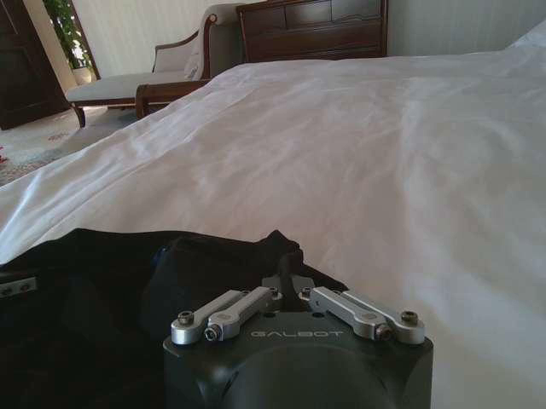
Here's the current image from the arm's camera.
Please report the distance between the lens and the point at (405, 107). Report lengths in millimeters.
630 millimeters.
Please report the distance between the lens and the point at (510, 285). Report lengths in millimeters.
260 millimeters.
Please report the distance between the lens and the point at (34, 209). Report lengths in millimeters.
485 millimeters.
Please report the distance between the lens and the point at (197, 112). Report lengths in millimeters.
802 millimeters.
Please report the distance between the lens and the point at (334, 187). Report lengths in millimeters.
415 millimeters.
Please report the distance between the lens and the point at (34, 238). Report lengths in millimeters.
392 millimeters.
